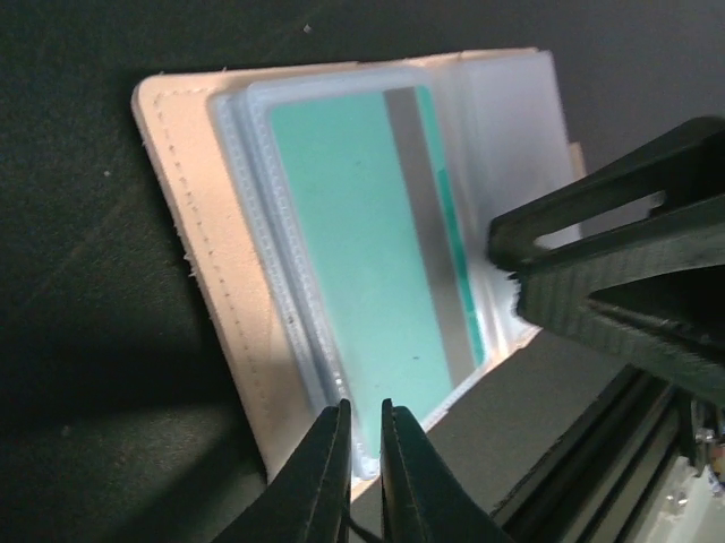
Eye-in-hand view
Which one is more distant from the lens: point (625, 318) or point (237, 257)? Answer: point (625, 318)
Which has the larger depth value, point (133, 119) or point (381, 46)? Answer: point (381, 46)
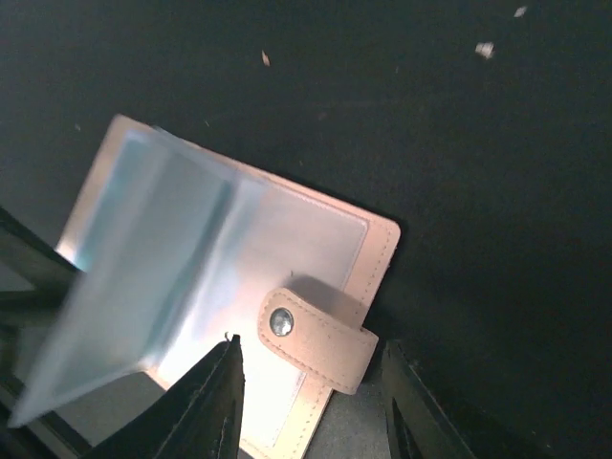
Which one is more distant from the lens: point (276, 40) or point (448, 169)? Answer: point (276, 40)
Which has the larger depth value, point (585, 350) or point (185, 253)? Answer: point (185, 253)
